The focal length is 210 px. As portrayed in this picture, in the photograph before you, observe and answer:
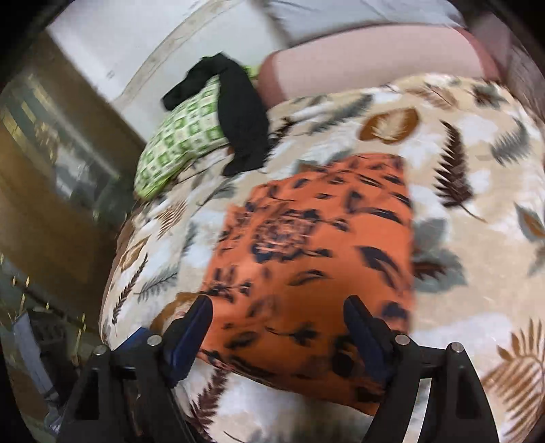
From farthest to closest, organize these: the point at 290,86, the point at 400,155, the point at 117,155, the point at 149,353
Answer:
the point at 117,155 → the point at 290,86 → the point at 400,155 → the point at 149,353

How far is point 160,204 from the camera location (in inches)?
22.48

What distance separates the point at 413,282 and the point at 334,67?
0.54 m

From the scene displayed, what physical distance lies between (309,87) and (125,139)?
3.215ft

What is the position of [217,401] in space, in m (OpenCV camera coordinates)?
(-0.069, 0.195, 0.190)

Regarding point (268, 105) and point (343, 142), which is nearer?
point (343, 142)

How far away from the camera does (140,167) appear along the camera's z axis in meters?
0.56

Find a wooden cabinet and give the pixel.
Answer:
(44, 191)

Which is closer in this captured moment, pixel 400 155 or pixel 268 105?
pixel 400 155

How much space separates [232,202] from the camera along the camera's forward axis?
38.1 centimetres

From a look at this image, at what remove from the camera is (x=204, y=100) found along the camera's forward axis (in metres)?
0.47

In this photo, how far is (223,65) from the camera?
48.2 centimetres

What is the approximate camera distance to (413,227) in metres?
0.20

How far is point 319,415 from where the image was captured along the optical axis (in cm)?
13.9

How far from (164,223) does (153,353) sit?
1.762 feet

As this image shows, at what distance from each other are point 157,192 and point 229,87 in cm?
41.4

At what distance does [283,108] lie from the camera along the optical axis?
1.609 ft

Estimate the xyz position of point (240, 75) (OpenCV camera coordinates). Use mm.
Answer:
(-103, -491, 479)
